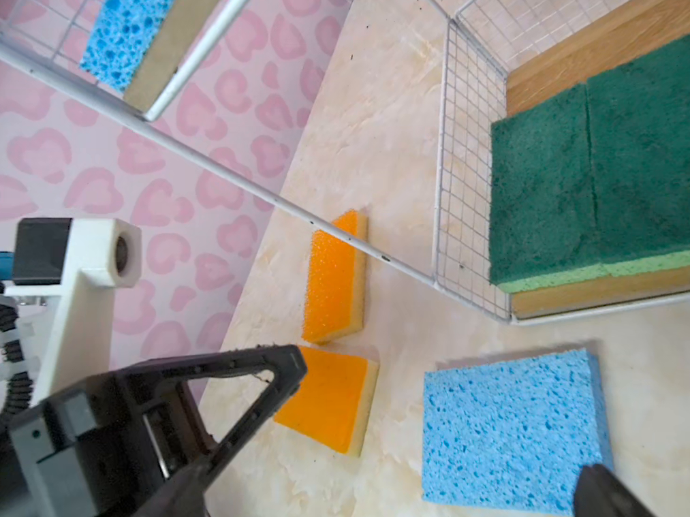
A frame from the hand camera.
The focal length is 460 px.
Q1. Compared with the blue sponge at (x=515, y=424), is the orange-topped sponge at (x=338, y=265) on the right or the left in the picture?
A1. Left.

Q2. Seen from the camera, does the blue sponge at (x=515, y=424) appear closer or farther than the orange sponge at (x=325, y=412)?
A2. Closer.

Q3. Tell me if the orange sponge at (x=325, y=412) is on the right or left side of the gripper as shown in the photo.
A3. Left.

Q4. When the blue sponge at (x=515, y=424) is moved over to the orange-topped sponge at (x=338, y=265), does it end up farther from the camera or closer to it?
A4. Farther.

